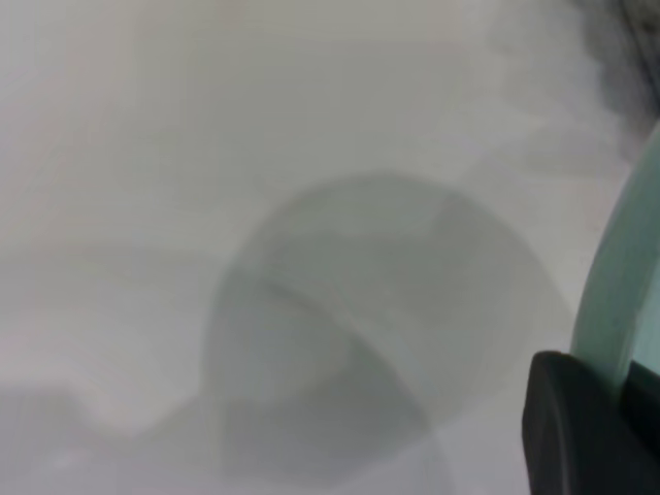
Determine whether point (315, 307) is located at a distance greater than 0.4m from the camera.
No.
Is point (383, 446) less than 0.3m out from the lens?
Yes.
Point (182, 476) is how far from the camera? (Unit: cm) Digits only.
21.0
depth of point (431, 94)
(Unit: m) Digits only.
0.315
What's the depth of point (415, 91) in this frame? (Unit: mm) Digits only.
309
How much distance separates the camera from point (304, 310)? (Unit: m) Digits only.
0.246
